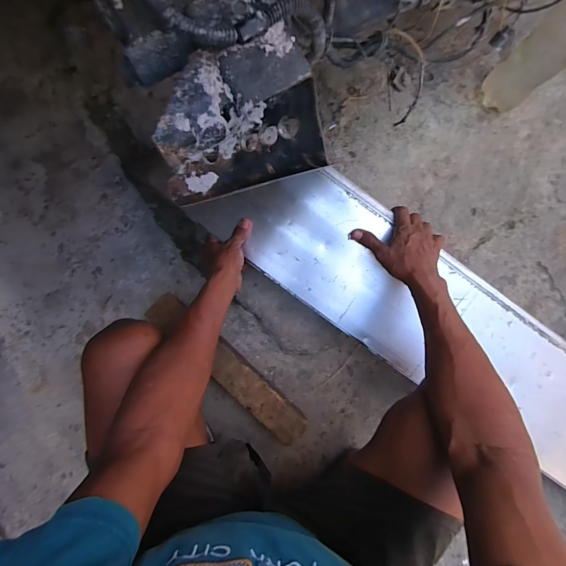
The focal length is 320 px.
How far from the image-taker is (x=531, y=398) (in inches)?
22.91

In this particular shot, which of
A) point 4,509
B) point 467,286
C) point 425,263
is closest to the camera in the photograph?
point 425,263

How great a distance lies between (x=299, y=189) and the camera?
544 mm

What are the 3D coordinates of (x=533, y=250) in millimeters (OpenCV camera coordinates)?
(572, -75, 731)

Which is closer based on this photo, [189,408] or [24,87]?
[189,408]

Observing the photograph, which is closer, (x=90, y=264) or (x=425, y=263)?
(x=425, y=263)

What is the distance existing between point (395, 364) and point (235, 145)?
0.504m

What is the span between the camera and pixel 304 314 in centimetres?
66.8

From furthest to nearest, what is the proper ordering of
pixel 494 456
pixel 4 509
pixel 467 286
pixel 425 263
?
pixel 4 509 > pixel 467 286 > pixel 425 263 > pixel 494 456

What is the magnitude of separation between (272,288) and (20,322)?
53.4 centimetres

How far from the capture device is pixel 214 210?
586 millimetres

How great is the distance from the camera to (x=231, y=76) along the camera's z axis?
0.234m

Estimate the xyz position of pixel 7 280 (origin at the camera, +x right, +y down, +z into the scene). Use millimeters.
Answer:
(-585, -5, 679)

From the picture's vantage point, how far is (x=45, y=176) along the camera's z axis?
66.9 centimetres

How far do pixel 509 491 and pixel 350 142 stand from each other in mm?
632

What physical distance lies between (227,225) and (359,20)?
347mm

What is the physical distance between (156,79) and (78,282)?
1.866ft

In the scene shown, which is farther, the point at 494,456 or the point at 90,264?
the point at 90,264

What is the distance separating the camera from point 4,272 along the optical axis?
67.2 cm

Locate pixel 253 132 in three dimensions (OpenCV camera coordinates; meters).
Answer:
(-0.021, -0.106, 0.225)

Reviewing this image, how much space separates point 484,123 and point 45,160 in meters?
0.950

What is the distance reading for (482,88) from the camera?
0.701 m

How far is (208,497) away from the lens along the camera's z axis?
0.458 metres
